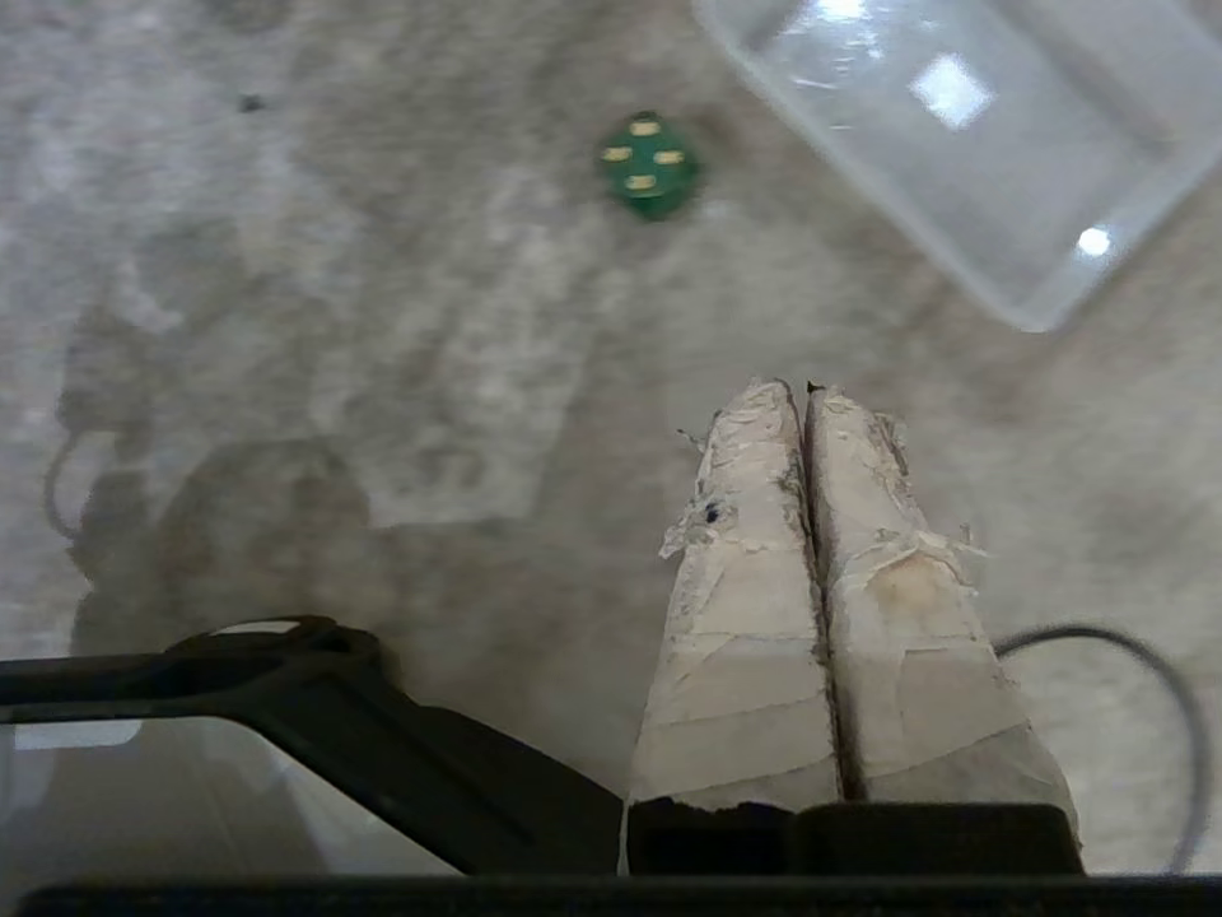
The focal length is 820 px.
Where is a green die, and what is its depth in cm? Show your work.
Pixel: (649, 163)
Endpoints: (614, 196), (681, 139)
Span in pixels = √((681 − 614)² + (196 − 139)²) = 88 px
Physical span ≈ 5.1 cm
Distance from the camera = focal length × physical span ÷ span in pixels = 820 × 5.1 ÷ 88 = 47.5 cm
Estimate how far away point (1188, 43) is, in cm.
45.1
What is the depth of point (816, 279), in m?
0.532
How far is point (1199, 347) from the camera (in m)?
0.524
